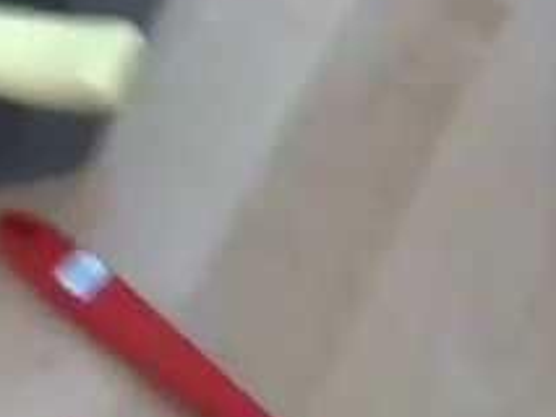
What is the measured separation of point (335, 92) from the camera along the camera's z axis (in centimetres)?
30.4

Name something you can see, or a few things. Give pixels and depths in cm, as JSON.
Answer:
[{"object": "red spoon", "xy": [152, 342], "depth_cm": 22.8}]

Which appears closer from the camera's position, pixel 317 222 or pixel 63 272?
pixel 63 272

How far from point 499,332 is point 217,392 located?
9.5cm

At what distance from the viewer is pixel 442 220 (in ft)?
0.950

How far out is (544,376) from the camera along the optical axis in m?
0.271

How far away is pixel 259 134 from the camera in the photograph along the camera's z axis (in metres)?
0.286

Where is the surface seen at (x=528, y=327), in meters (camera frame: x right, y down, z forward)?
(0.074, 0.037, 0.278)

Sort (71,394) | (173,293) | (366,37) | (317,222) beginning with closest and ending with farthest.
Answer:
(71,394)
(173,293)
(317,222)
(366,37)

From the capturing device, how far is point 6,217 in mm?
238

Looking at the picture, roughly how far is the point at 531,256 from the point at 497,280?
0.016m

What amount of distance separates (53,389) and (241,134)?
0.351 ft

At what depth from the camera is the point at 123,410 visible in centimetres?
22.6

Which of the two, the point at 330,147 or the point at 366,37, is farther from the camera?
the point at 366,37

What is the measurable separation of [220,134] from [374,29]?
76 millimetres

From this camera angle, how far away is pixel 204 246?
259 mm

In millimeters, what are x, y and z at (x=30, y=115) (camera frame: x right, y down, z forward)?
(-66, -25, 222)

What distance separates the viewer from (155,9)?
206 mm
